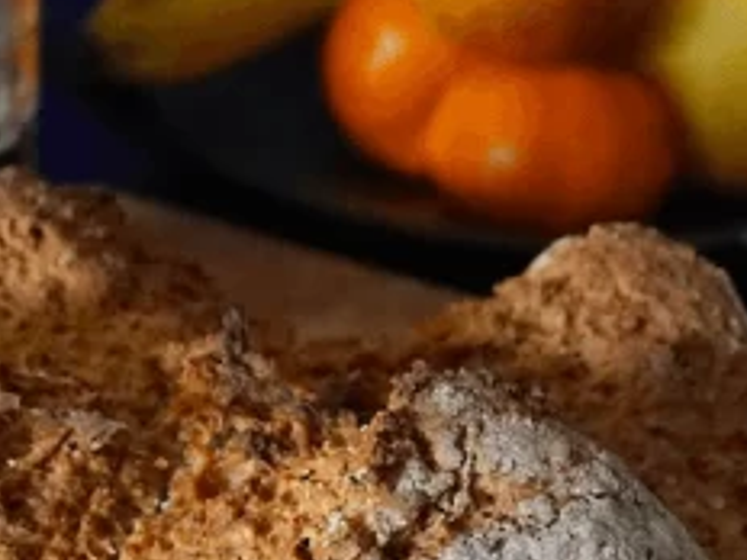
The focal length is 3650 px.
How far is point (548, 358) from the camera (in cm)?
58.8
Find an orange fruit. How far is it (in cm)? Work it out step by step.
Location: (552, 146)
Endpoints: (426, 140), (677, 152)
Apparent span = sqrt((677 - 426)^2 + (152 - 140)^2) = 251 px
Real span: about 5.3 cm
Distance = focal length * real span / apparent span = 3650 * 5.3 / 251 = 77.1 cm
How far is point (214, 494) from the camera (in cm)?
54.4
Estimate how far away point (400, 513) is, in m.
0.528
